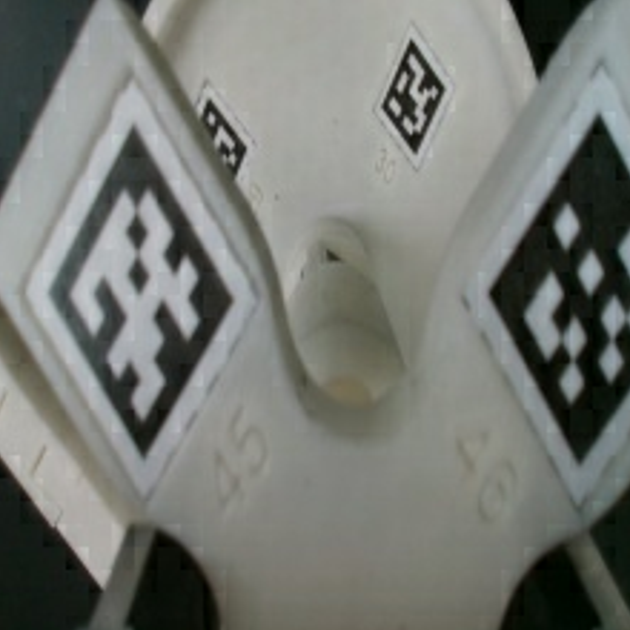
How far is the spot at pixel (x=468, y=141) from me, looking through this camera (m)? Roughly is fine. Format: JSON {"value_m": 0.20}
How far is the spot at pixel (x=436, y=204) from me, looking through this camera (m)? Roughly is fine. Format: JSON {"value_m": 0.20}
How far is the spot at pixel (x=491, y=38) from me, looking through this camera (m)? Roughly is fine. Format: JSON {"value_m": 0.19}
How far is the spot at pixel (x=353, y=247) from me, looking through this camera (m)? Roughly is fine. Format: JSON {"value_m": 0.20}
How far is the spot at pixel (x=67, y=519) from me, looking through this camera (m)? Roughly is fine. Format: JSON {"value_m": 0.20}
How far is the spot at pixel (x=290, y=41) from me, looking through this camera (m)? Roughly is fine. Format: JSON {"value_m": 0.19}
